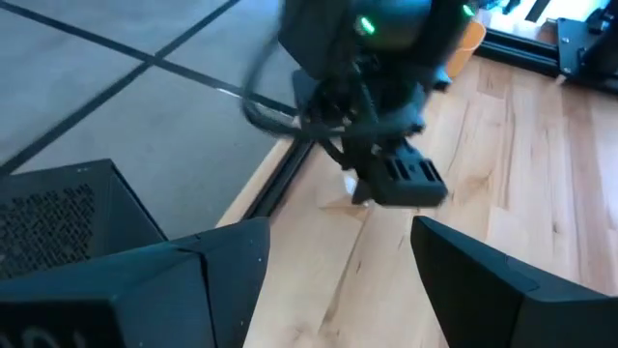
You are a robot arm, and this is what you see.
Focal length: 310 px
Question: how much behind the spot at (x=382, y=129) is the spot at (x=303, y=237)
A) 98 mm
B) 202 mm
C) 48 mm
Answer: A) 98 mm

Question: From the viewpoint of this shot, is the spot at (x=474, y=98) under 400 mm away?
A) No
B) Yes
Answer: A) No

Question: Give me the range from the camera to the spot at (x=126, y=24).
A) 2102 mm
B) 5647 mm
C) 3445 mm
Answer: A) 2102 mm

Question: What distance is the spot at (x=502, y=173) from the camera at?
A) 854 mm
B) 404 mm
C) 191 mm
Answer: B) 404 mm

